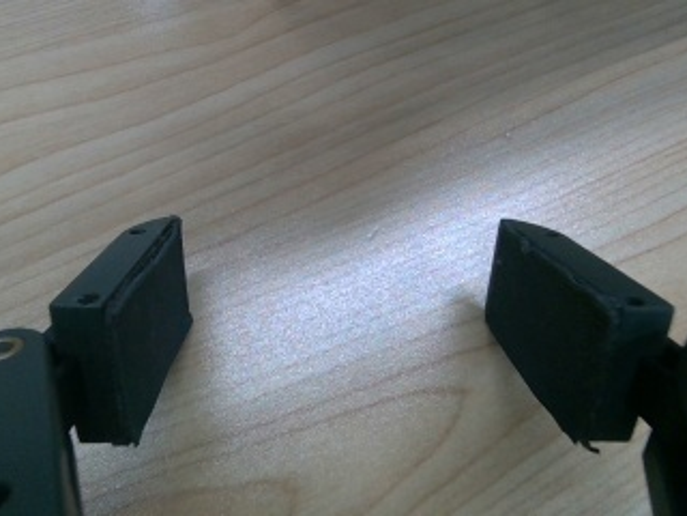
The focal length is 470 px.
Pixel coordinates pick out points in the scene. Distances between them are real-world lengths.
range the spot at [419, 446] to the spot at [436, 80]: 0.102 m.
the spot at [649, 226] camera range: 0.123 m.
the spot at [494, 29] depth estimate: 0.153 m.
the spot at [436, 80] vs the spot at [419, 446] depth delta: 0.046 m.
depth reading for the spot at [366, 439]: 0.094 m.
